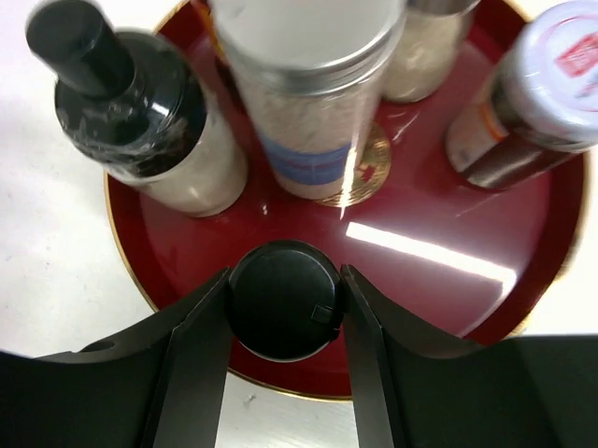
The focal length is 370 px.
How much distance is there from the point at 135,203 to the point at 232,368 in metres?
0.125

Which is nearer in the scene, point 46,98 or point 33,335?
point 33,335

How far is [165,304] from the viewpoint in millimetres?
225

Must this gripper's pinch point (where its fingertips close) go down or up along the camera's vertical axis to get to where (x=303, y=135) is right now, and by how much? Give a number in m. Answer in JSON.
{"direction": "up", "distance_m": 0.054}

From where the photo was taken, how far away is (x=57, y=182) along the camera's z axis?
26.2 centimetres

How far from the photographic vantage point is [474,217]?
0.239 metres

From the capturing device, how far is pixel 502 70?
0.168 meters

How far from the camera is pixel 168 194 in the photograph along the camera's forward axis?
189 mm

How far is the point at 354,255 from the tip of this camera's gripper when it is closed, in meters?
0.098

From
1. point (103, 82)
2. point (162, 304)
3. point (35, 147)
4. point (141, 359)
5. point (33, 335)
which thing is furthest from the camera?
point (35, 147)

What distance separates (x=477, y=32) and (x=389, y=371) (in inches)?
10.85

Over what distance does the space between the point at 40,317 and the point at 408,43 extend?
0.954ft

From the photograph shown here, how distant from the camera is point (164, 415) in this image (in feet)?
0.230

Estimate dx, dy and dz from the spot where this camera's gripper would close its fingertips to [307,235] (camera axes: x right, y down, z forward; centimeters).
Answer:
(1.0, -1.4, 9.3)

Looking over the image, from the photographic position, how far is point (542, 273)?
21.8cm

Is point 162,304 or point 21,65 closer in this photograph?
point 162,304

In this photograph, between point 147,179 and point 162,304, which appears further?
point 162,304

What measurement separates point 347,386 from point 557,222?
0.164m

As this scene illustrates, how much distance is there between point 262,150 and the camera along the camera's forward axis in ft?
0.834

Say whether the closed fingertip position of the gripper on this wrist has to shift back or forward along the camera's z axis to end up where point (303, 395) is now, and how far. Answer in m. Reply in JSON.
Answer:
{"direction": "forward", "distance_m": 0.055}

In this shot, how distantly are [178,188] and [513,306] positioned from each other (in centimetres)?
20.4

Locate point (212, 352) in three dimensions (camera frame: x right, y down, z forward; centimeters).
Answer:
(-2.5, 3.6, 10.6)

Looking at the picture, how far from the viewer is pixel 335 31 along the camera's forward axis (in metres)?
0.100

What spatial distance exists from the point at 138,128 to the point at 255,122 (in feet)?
0.150

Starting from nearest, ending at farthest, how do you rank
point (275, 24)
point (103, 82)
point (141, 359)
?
point (141, 359) < point (275, 24) < point (103, 82)

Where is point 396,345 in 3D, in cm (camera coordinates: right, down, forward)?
(1.8, 2.3, 7.0)

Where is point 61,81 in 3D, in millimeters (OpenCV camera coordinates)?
(-92, -56, 139)
